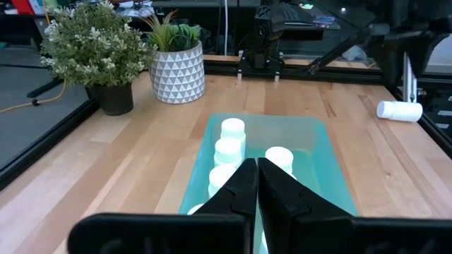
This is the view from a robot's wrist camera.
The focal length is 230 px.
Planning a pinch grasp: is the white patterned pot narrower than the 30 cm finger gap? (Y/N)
Y
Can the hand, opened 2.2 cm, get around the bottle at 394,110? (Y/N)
N
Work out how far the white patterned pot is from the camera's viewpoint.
50.8 cm
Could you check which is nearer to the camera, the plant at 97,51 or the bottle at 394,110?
the plant
